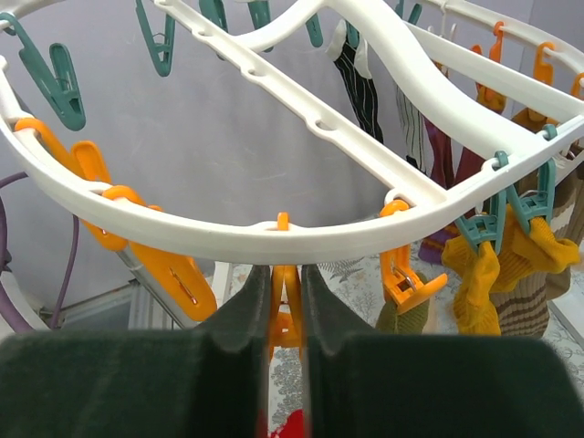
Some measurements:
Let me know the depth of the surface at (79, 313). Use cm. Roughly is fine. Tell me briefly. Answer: I'd estimate 73 cm.
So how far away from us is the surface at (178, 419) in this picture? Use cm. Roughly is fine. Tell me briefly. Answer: 3 cm from the camera.
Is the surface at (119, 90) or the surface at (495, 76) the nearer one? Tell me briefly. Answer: The surface at (495, 76) is nearer the lens.
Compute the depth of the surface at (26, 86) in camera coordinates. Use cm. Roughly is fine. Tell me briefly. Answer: The surface at (26, 86) sits about 46 cm away.
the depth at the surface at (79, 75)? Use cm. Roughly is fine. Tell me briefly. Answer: Somewhere near 47 cm.
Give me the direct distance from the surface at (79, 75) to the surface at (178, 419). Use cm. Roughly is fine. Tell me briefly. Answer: Approximately 56 cm.
